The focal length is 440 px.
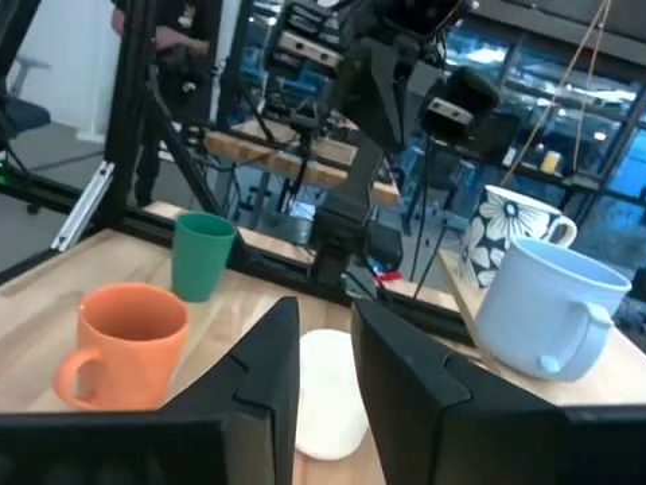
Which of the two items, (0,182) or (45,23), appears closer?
(0,182)

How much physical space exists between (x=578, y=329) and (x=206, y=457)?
1.216 ft

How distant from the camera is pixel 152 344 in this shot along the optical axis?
321 millimetres

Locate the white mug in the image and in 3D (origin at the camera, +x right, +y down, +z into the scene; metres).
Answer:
[330, 391], at (0.006, 0.121, 0.359)

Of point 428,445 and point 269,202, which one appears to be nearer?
point 428,445

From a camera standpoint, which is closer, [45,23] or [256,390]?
[256,390]

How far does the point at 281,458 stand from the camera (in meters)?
0.068

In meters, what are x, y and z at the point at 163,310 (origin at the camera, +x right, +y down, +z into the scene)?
(-0.143, 0.061, 0.383)

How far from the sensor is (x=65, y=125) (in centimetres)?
366.0

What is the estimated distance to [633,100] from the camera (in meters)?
4.308

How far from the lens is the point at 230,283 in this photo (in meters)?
0.646

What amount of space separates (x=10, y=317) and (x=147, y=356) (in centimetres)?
21.7

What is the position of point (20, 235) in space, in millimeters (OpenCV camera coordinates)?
(-1582, -38, 2173)

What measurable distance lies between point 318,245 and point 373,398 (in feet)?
1.957

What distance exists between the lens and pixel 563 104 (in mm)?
4254

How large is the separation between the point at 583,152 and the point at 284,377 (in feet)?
16.942

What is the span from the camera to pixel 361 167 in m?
0.658

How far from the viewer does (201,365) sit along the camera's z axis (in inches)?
18.09
